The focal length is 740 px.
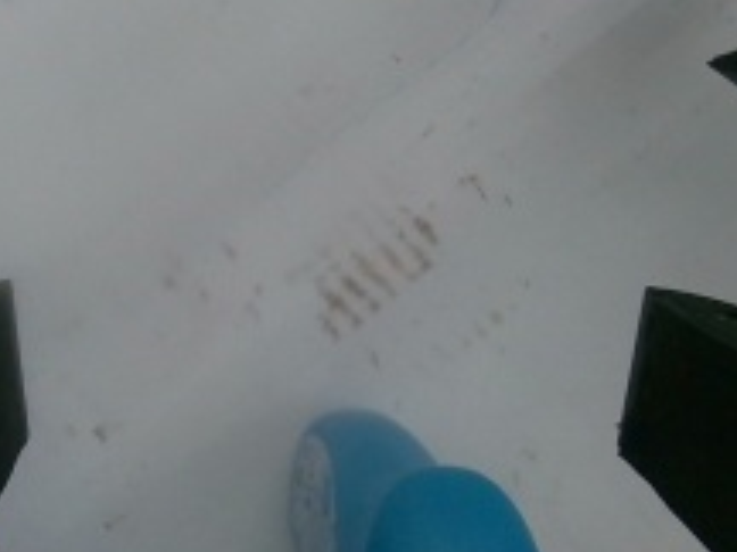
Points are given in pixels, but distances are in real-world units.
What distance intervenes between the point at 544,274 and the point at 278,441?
0.501ft

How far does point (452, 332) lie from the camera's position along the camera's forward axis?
368 millimetres

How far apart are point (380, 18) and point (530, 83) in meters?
0.08

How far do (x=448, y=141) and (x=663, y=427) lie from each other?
28.8 centimetres

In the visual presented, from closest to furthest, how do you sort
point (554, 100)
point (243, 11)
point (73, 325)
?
point (73, 325)
point (243, 11)
point (554, 100)

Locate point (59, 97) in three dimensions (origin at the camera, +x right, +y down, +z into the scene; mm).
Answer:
(-145, -85, 329)

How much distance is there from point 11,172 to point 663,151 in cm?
32.0

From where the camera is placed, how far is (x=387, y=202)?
364 millimetres

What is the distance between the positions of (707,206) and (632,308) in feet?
0.21

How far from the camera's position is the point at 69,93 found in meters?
0.33

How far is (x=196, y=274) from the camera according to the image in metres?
0.34

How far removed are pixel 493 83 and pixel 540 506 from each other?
207 mm

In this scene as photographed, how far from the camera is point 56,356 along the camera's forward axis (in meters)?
0.32

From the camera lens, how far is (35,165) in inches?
12.81

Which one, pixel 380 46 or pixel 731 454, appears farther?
pixel 380 46

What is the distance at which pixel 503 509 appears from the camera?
0.21 m

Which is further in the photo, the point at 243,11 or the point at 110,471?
the point at 243,11

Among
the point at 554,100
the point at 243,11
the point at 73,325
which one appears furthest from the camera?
the point at 554,100

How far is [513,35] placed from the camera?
0.38m

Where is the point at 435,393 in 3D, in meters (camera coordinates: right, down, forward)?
(0.030, 0.056, 0.365)

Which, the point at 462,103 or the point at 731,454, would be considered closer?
the point at 731,454

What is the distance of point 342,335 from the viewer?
0.35 m

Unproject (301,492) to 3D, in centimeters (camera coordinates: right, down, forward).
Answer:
(-3.0, 9.6, 32.7)
